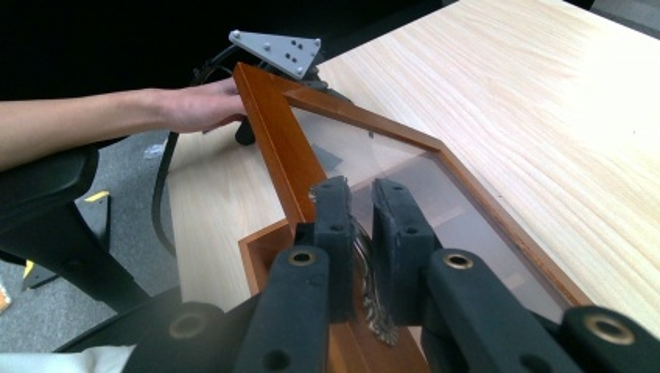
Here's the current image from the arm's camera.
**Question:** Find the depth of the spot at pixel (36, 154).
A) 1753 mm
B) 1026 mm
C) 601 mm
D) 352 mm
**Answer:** D

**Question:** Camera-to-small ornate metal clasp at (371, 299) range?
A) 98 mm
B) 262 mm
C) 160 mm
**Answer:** A

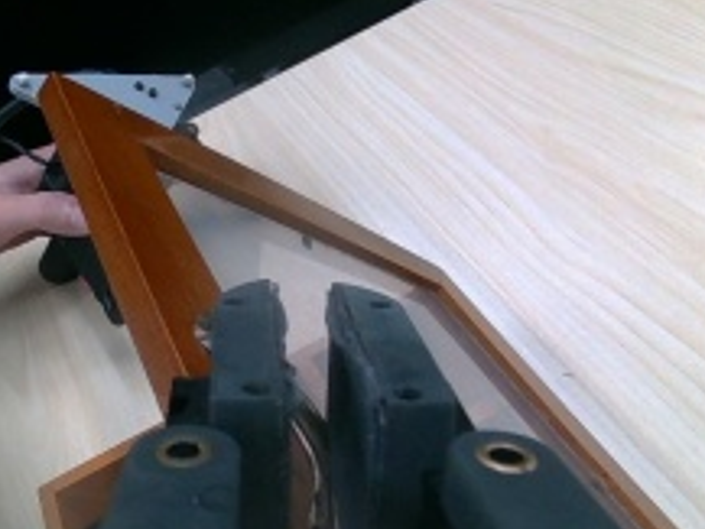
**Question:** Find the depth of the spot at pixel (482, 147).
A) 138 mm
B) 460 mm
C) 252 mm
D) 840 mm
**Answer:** B

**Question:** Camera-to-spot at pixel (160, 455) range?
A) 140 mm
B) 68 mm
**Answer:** B

